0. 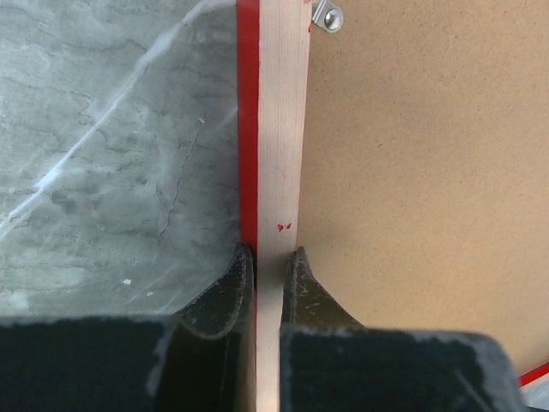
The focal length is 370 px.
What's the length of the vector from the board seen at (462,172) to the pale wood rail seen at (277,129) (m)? roughly 0.106 m
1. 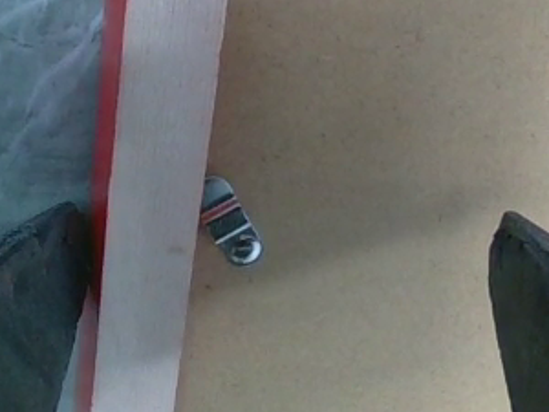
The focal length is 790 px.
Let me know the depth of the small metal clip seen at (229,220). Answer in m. roughly 0.160 m
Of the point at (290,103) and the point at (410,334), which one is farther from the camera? the point at (410,334)
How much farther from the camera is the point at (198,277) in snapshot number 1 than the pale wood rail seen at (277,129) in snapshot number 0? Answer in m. 0.043 m
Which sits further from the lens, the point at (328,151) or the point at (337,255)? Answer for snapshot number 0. the point at (337,255)
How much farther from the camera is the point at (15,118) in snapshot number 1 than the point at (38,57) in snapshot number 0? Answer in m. 0.041 m
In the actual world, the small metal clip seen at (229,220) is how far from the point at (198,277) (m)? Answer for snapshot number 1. roughly 0.015 m
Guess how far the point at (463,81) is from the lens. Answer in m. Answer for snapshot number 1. roughly 0.161 m
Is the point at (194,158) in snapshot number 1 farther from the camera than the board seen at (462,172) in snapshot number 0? no
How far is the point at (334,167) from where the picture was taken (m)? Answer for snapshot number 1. roughly 0.163 m
